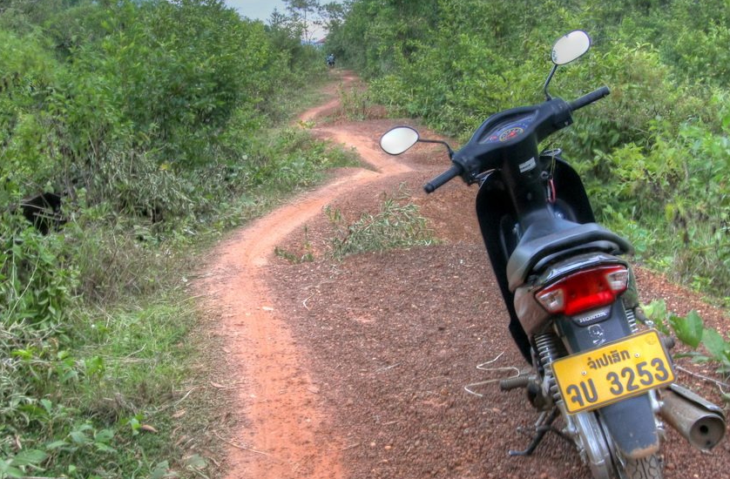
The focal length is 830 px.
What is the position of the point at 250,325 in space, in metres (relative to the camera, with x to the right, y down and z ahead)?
(-0.77, 0.58, 5.60)

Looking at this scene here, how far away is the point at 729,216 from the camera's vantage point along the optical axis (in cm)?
666

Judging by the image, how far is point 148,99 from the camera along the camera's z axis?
10319 mm

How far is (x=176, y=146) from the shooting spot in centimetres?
1049

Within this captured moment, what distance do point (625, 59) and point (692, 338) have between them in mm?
7534

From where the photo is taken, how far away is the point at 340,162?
14093 mm

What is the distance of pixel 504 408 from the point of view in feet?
12.9

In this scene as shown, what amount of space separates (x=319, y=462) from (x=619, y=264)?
177 cm

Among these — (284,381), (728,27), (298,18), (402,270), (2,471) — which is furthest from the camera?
(298,18)

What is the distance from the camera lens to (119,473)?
368cm

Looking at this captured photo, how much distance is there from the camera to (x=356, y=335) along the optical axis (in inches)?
210

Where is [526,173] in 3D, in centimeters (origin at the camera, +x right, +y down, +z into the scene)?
(66, -27, 336)

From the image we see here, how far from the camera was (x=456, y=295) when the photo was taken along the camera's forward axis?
5.72 meters

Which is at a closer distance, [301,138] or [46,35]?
[301,138]

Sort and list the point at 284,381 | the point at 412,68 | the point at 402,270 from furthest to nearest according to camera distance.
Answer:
1. the point at 412,68
2. the point at 402,270
3. the point at 284,381

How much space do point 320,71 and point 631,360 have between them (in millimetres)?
31400

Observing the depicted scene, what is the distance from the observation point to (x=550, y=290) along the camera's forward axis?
9.08ft

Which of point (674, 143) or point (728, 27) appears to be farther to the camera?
point (728, 27)

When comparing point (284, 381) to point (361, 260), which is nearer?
point (284, 381)

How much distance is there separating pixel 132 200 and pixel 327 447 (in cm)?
588

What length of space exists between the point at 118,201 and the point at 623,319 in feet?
23.2

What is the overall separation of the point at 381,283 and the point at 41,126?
386cm

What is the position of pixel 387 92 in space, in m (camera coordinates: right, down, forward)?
(0.60, -3.91, 22.08)
